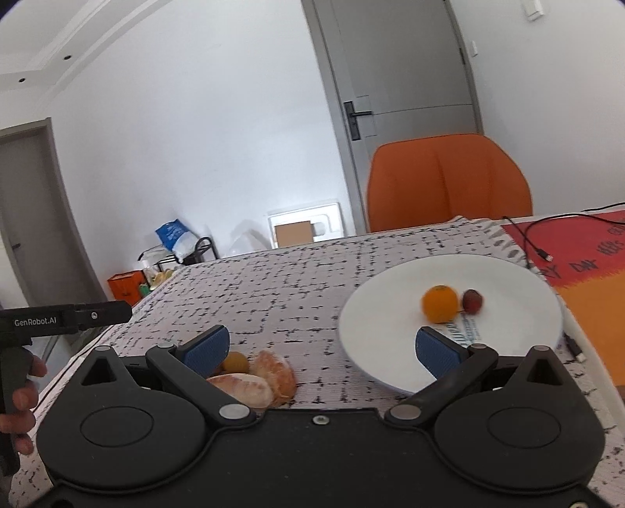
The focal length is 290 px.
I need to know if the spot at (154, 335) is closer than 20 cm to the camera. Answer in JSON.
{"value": false}

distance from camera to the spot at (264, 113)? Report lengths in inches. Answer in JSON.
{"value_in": 63}

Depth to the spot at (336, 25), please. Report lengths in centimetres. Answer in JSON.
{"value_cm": 130}

